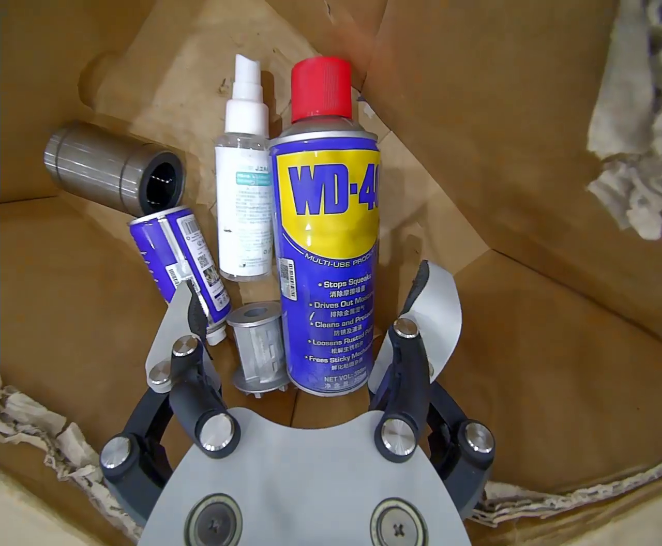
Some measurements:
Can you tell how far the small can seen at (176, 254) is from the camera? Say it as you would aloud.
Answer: Seventeen centimetres.
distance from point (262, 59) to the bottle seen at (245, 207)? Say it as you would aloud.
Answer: Ten centimetres.
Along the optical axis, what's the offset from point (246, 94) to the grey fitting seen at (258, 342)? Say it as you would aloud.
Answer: Four centimetres.
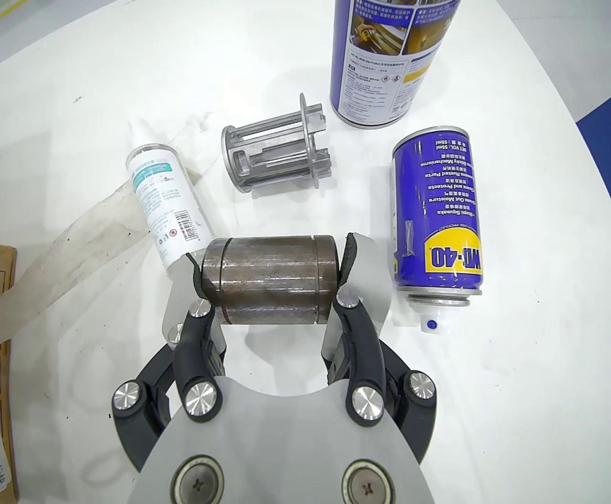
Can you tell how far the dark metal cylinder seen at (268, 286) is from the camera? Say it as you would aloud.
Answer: Eleven centimetres.
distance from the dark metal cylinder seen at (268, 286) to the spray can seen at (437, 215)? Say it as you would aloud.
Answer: Nine centimetres.
